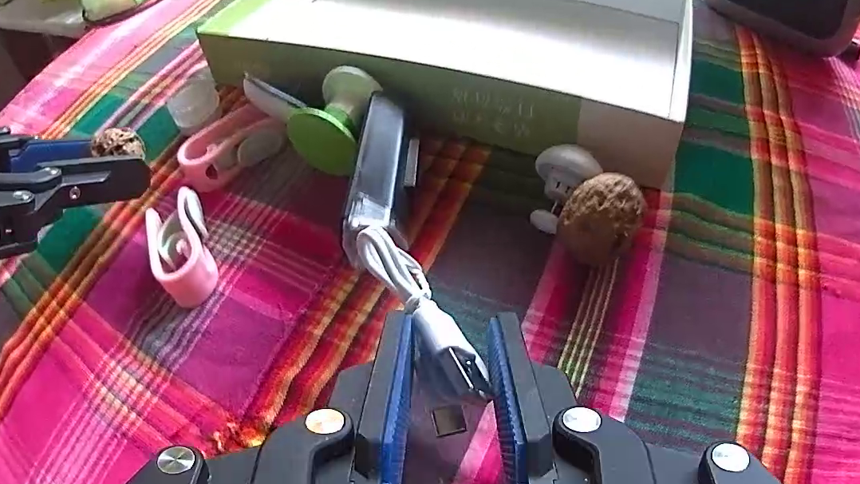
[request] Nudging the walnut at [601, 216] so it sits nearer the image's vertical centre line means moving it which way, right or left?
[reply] Left.
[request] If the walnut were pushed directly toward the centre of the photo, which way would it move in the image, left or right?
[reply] Left.
